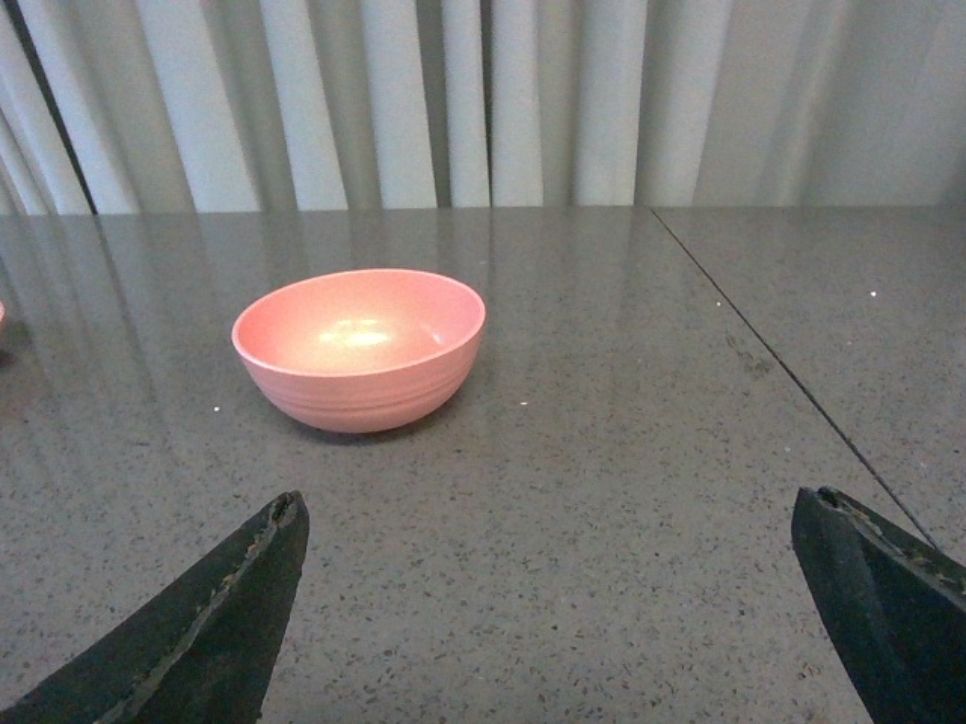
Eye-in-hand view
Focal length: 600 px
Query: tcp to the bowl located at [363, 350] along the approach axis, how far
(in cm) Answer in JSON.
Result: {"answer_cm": 27.8}
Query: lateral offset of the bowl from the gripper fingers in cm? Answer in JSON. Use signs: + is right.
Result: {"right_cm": -9.0}
